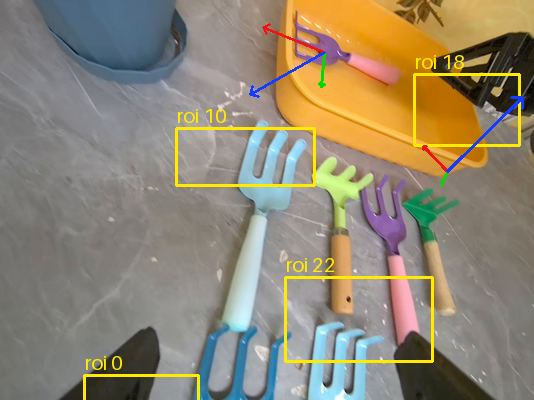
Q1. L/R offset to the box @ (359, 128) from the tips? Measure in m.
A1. 0.11 meters to the right

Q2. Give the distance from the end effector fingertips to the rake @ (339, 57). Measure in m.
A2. approx. 0.43 meters

